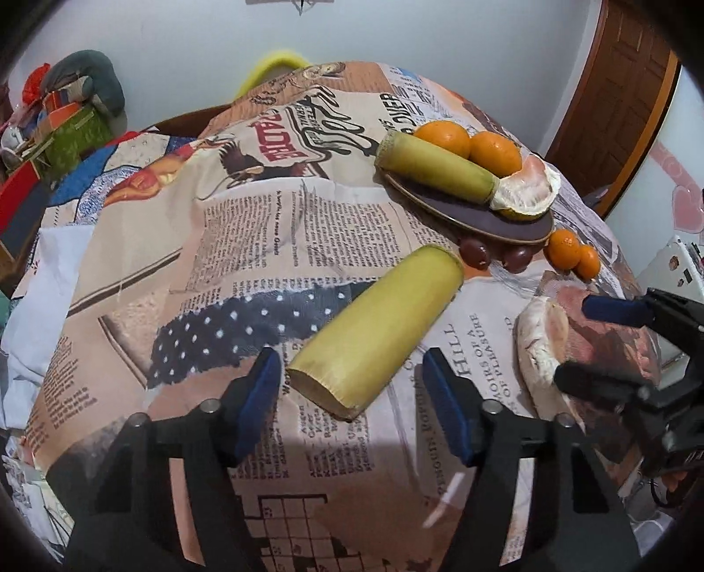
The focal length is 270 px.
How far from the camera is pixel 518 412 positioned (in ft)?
0.371

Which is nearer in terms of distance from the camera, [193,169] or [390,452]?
[390,452]

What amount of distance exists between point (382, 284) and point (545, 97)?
2.394 meters

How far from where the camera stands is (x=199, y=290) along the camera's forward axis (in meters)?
0.145

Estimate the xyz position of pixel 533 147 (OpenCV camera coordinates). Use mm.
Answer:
(1585, -1202, 1770)

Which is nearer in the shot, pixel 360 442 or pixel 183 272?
pixel 360 442

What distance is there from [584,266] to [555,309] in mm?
90

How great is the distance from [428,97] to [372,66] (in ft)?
0.521

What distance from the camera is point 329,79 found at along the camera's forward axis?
417 mm

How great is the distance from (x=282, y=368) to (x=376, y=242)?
102 mm

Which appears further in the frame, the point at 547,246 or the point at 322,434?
the point at 547,246

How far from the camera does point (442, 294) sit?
134 millimetres

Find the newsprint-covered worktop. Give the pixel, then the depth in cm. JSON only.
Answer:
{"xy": [246, 246], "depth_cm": 15.7}

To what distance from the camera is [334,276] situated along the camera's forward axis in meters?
0.153

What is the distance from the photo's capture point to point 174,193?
207 millimetres

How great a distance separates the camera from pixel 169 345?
12.8 centimetres

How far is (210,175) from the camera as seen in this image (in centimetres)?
20.8

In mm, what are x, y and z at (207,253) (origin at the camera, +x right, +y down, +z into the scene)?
(-100, -21, 166)
